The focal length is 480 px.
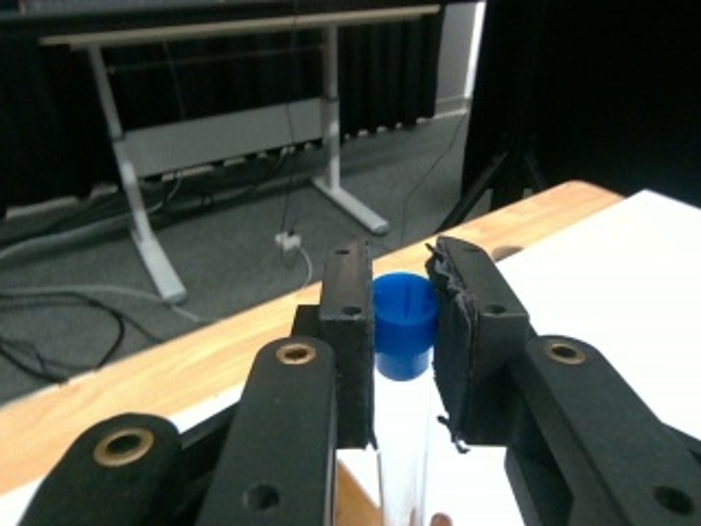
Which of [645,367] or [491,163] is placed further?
[491,163]

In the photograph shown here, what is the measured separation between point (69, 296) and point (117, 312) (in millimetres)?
202

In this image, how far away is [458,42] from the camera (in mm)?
2595

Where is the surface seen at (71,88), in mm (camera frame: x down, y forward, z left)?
(-643, 1759, 1031)

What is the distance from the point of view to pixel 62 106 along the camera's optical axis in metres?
1.766

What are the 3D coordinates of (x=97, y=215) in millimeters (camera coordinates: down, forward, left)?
(-181, 1834, 972)

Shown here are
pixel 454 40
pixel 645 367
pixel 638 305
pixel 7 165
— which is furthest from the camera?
pixel 454 40

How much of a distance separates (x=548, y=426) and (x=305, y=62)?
86.16 inches

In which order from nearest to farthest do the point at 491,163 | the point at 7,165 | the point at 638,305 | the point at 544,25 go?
the point at 638,305 → the point at 544,25 → the point at 491,163 → the point at 7,165

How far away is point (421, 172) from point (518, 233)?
1.662 metres

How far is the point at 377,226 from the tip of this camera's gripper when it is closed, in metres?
1.606

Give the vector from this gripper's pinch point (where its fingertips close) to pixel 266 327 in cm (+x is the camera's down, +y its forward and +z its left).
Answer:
(5.1, 32.0, 8.8)

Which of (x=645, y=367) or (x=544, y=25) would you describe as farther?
(x=544, y=25)

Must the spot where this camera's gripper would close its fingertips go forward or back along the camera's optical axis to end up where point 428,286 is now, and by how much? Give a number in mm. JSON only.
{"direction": "back", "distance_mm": 20}

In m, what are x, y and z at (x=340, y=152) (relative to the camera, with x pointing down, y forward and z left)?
(-0.550, 2.369, 0.049)

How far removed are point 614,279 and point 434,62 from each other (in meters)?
2.312

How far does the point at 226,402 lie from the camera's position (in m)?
0.340

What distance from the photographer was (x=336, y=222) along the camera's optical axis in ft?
5.862

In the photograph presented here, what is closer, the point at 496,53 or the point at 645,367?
the point at 645,367

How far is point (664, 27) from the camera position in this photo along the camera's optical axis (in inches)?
41.29

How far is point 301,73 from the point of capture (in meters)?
2.068

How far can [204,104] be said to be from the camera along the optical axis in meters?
1.899

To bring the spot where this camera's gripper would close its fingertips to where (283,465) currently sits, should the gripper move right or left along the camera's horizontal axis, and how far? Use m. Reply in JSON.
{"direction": "left", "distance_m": 0.018}

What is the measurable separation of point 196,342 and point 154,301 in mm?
1101

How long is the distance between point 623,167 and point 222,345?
1.219m

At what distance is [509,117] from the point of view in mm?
1474

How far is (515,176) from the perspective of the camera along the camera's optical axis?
1.587 m
